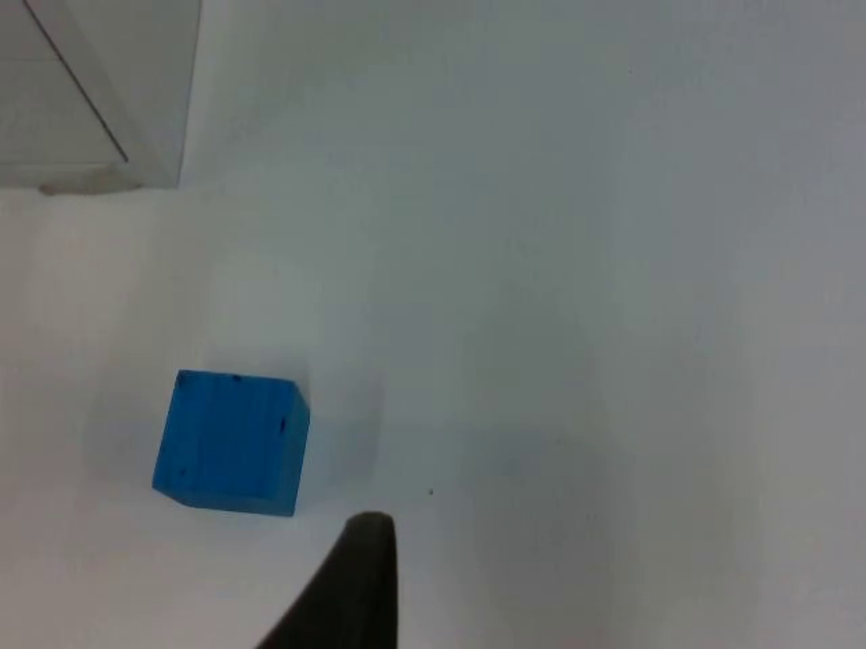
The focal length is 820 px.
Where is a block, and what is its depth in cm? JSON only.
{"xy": [232, 441], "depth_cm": 33.6}
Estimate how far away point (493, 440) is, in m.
0.386
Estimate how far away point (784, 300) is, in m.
0.408
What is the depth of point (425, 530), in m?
0.372
